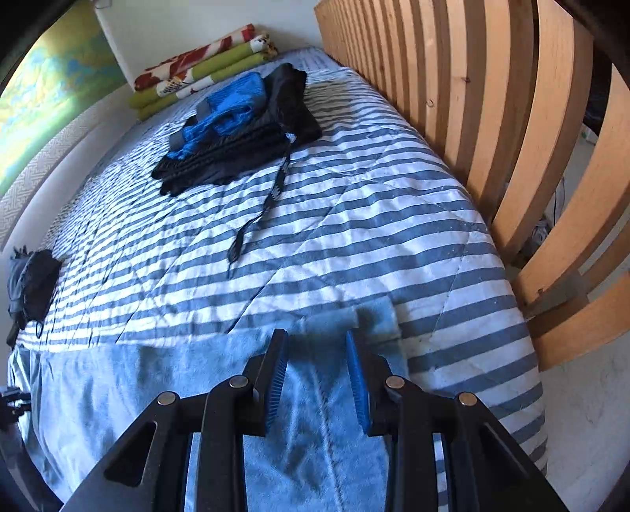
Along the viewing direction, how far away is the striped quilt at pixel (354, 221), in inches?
6.8
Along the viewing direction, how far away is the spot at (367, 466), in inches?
3.4
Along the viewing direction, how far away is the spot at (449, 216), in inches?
6.1
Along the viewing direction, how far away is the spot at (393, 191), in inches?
7.1
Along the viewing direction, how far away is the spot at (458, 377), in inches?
4.1
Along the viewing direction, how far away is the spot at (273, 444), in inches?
4.0
